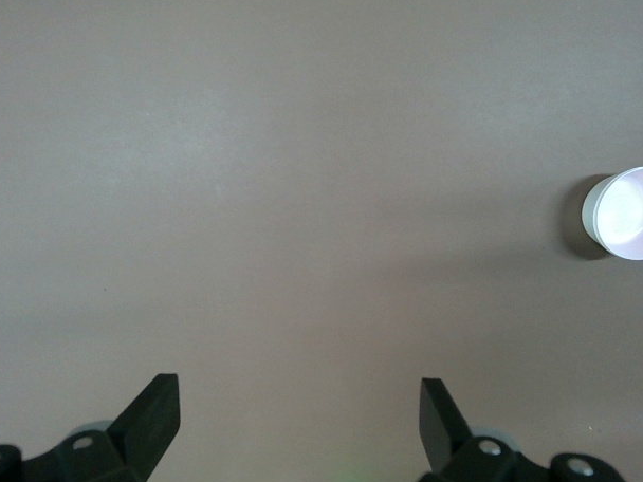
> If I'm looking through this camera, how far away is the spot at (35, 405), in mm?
about 624 mm
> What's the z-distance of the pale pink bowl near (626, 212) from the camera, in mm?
about 539 mm
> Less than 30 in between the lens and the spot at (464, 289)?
yep
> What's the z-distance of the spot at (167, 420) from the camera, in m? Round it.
about 0.14 m
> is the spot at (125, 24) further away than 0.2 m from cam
yep
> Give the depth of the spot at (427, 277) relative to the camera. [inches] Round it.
about 23 in
